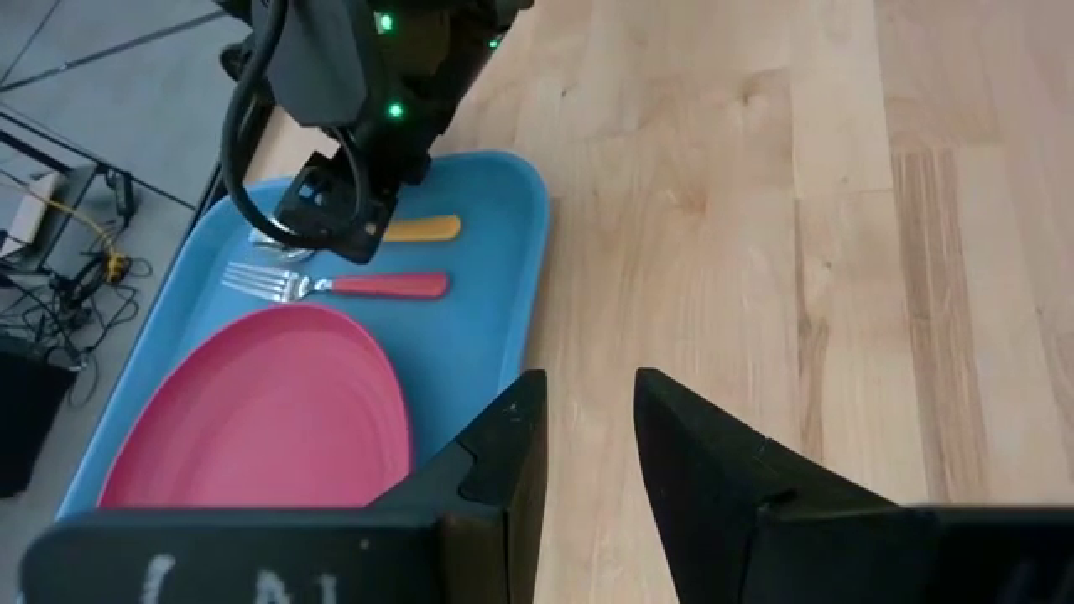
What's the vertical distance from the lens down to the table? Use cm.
27.4 cm
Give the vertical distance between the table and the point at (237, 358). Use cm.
2.2 cm
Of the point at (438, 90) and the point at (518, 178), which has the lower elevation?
the point at (518, 178)
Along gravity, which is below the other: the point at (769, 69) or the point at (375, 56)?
the point at (769, 69)
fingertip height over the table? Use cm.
17.2 cm
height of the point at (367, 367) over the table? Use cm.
1.8 cm
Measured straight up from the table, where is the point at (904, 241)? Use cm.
0.0 cm
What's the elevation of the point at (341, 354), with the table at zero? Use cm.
1.7 cm
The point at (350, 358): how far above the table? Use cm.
1.6 cm
